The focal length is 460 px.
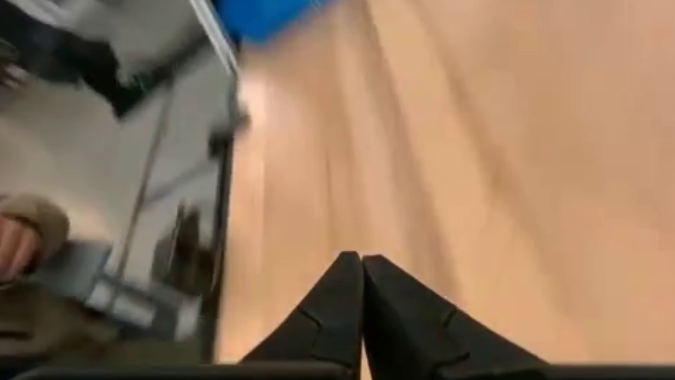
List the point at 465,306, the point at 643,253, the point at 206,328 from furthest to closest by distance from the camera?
the point at 206,328 → the point at 465,306 → the point at 643,253

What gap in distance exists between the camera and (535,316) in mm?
222

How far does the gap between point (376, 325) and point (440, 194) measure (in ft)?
0.705

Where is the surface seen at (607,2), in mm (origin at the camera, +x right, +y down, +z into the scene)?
(169, -118, 296)

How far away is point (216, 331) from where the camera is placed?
1.119 feet

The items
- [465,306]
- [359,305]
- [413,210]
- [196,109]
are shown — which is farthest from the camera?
[196,109]

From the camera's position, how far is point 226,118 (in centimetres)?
51.1

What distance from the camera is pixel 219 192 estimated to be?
0.444m

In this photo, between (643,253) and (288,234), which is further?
(288,234)

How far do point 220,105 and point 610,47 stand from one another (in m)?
0.400

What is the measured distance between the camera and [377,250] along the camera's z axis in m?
0.297

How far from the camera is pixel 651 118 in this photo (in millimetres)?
242

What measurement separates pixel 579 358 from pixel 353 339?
0.180 m

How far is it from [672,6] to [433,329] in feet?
0.964

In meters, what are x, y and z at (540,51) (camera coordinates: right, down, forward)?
(0.132, -0.090, 0.306)

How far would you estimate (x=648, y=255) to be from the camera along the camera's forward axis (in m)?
0.210

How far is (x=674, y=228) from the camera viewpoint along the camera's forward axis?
0.687ft

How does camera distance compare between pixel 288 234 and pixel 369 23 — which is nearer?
pixel 288 234

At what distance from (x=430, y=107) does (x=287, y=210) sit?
13.6 cm

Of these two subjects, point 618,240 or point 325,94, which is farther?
point 325,94

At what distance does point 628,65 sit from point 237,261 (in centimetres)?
29.5

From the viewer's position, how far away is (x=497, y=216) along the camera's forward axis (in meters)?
0.262

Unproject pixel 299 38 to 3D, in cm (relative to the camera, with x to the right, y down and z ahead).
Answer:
(-4.3, -17.0, 51.6)
